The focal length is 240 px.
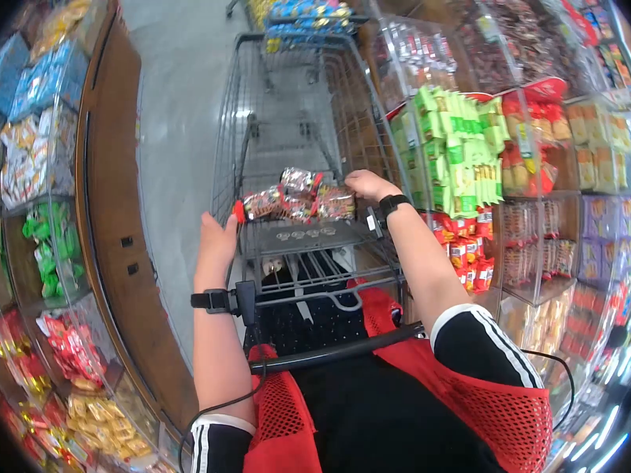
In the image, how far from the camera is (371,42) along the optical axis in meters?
0.66

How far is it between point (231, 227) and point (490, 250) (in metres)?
0.79

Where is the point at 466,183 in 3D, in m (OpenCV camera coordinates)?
(0.379, -0.131, 0.510)

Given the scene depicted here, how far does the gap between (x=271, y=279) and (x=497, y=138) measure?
1164 millimetres

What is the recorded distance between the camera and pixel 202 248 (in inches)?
14.89

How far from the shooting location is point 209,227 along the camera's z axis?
0.40 metres

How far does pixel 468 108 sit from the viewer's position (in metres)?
0.50

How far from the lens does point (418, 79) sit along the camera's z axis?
1.864 feet

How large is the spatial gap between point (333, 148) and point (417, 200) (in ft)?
2.72

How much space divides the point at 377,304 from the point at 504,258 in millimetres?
488

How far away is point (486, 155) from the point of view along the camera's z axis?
519 millimetres

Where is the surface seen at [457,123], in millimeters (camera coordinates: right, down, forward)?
(362, -283, 489)

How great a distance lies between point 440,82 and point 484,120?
0.21 m

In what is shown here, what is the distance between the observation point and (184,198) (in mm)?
1178

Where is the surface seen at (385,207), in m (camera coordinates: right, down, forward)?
(0.132, -0.055, 0.443)

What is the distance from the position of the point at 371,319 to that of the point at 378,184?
0.29m

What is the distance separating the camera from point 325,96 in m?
1.34

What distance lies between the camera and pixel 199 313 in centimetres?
30.5
